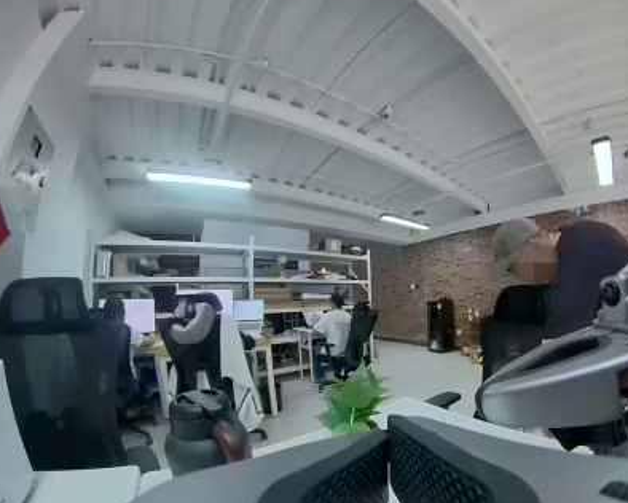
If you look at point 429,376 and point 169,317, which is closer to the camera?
point 169,317

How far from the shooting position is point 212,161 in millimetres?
2487

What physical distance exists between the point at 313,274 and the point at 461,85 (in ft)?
9.866

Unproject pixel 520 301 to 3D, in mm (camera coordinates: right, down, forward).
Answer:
(915, 195, 801)

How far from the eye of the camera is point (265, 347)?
2.137 m

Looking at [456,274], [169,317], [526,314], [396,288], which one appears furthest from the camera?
[396,288]

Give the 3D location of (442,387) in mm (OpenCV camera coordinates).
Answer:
(1506, 1655, 2313)

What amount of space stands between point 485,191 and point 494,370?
368.1 cm

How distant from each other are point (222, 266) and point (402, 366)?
3.617 m

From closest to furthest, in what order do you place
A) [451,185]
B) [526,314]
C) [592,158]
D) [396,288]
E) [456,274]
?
[526,314] → [592,158] → [451,185] → [456,274] → [396,288]

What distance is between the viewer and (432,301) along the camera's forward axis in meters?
4.404

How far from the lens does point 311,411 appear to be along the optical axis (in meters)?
2.053

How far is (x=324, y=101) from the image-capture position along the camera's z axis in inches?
85.84

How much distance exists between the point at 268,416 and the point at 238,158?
117.08 inches

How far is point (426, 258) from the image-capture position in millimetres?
4876

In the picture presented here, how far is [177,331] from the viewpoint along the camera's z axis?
1.350 metres

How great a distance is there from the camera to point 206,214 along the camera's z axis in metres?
3.773

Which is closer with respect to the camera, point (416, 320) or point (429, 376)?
point (429, 376)

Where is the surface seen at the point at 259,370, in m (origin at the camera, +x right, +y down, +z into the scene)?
(-0.773, 1.486, 2.928)

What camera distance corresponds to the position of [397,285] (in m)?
5.368

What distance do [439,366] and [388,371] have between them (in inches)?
34.58

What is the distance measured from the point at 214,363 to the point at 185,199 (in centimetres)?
278.1
